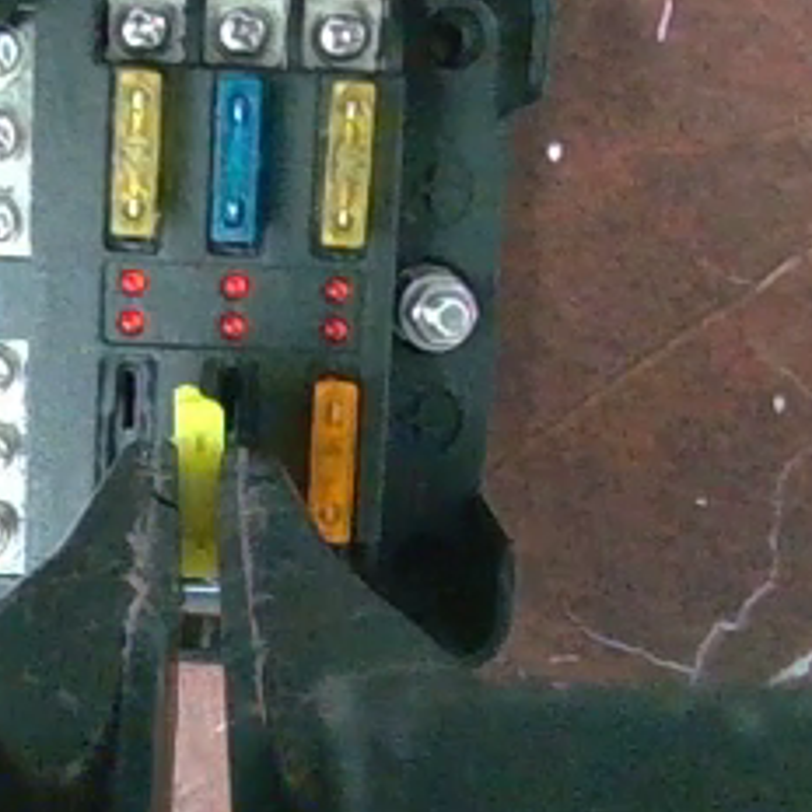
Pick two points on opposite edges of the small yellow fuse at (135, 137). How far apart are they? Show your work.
Actual size ≈ 2.0 cm
Edge pixels: (132, 243), (138, 68)
Size in the image = sqrt((138 - 132)^2 + (243 - 68)^2) = 175 px
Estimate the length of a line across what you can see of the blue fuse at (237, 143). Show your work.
Actual size ≈ 2.1 cm
Edge pixels: (233, 250), (241, 76)
Size in the image = sqrt((241 - 233)^2 + (250 - 76)^2) = 174 px
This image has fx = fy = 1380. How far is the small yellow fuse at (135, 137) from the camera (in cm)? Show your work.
Depth = focal length * actual size / size in the image = 1380 * 2.0 / 175 = 15.8 cm
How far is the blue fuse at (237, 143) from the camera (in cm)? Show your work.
Depth = focal length * actual size / size in the image = 1380 * 2.1 / 174 = 16.7 cm
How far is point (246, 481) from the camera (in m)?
0.128
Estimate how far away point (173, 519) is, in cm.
12.0
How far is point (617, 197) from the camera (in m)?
0.191
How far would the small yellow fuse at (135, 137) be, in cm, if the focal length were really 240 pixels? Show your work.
Depth = focal length * actual size / size in the image = 240 * 2.0 / 175 = 2.7 cm
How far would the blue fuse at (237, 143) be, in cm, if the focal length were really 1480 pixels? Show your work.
Depth = focal length * actual size / size in the image = 1480 * 2.1 / 174 = 17.9 cm
